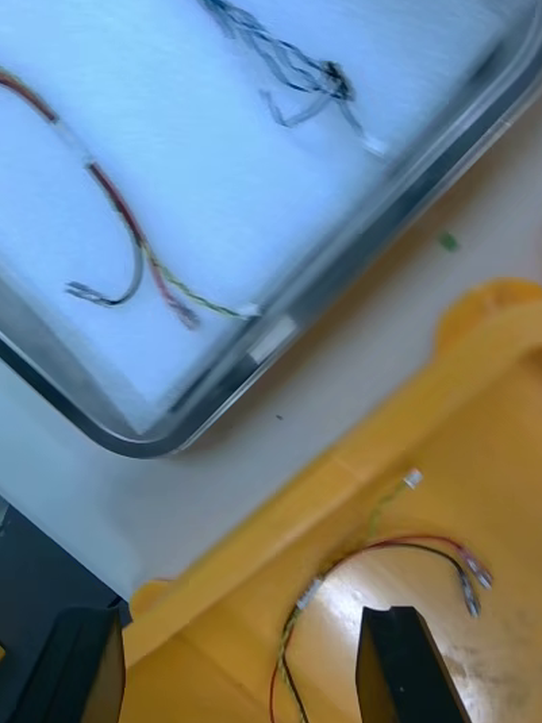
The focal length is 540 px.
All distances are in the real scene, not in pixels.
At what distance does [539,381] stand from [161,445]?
0.17 metres

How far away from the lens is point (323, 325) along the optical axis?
24.2cm

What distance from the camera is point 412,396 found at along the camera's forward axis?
17.2 cm

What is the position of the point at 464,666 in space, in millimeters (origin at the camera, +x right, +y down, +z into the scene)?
(102, 162, 286)

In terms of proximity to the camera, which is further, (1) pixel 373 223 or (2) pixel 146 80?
(2) pixel 146 80

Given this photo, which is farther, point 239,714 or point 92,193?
point 239,714

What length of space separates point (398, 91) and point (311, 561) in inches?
8.78

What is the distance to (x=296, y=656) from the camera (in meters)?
0.31

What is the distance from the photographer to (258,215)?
22.1 centimetres

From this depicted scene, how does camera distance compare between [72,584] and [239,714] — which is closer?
[239,714]

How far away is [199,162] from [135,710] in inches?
10.90

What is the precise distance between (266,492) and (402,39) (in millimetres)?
210

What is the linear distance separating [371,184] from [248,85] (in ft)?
0.20

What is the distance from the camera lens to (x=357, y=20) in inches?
7.58

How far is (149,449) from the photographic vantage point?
24.6 centimetres

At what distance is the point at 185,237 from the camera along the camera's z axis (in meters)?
0.23

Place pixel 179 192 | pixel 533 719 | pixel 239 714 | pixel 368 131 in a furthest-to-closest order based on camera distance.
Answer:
pixel 239 714 → pixel 533 719 → pixel 179 192 → pixel 368 131

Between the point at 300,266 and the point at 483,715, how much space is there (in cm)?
26.6

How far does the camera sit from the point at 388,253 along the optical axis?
0.740ft

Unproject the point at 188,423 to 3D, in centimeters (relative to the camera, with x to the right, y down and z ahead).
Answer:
(-3.7, 2.8, 23.6)

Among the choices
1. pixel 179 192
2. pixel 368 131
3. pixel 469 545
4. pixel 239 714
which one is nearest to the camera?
pixel 368 131

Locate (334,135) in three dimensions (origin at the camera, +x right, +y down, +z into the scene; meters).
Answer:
(0.024, -0.087, 0.206)

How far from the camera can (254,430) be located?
26.9cm
